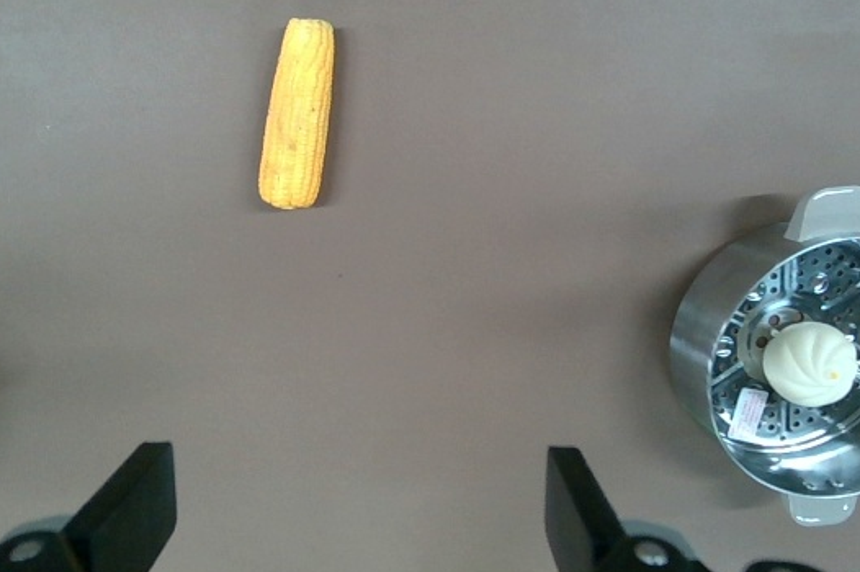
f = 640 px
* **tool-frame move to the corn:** left 2.8 inches, up 4.9 inches, forward 14.2 inches
